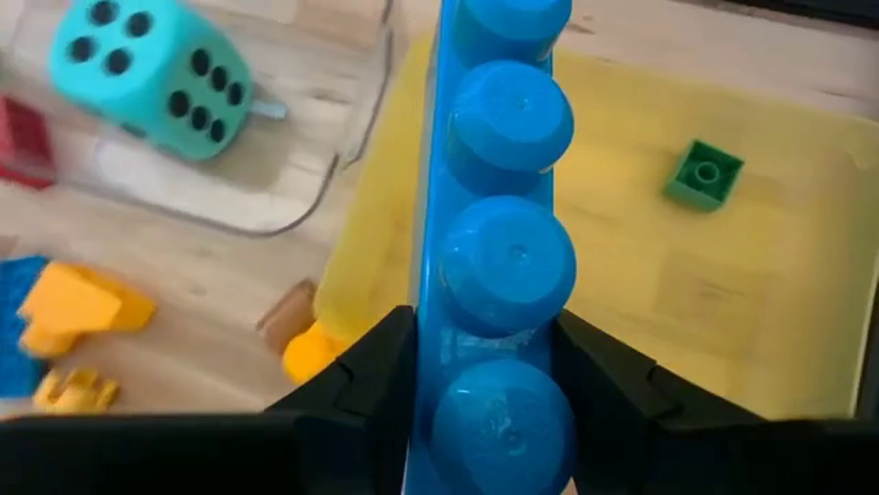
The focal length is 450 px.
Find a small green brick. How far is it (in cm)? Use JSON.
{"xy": [701, 184], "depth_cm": 26.7}
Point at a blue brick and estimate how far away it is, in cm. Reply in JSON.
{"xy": [492, 256], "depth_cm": 8.0}
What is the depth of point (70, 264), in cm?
30.2
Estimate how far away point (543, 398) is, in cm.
7.6
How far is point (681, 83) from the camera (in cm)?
30.0
